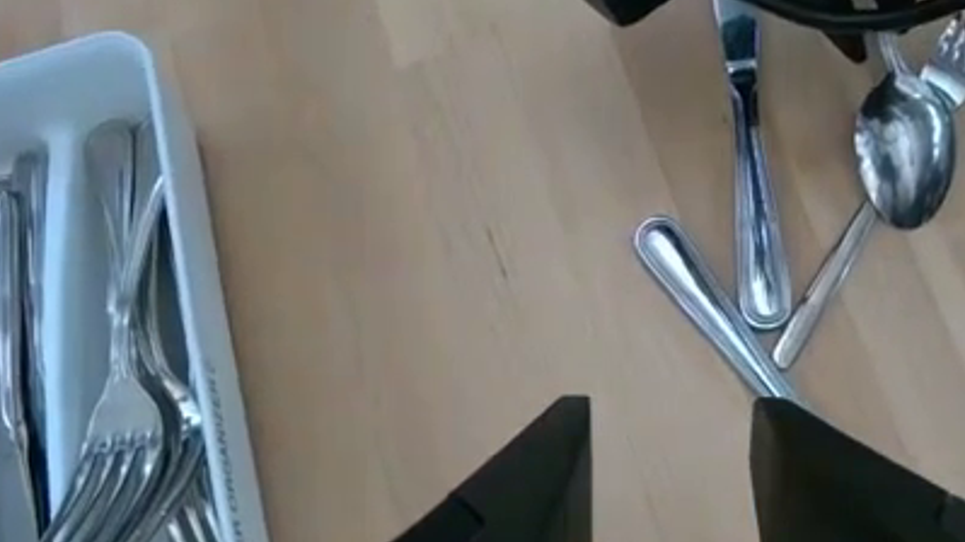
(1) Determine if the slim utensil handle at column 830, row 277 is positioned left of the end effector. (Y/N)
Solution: N
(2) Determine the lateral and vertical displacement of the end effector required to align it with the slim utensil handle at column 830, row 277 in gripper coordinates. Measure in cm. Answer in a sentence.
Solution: To line the gripper up with the slim utensil handle at column 830, row 277 in its own frame, it should move 8.0 centimetres right and 3.9 centimetres down.
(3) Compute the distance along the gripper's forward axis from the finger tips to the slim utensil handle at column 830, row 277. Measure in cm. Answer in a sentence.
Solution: The fingertips would draw level with the slim utensil handle at column 830, row 277 after a forward move of 19.5 centimetres.
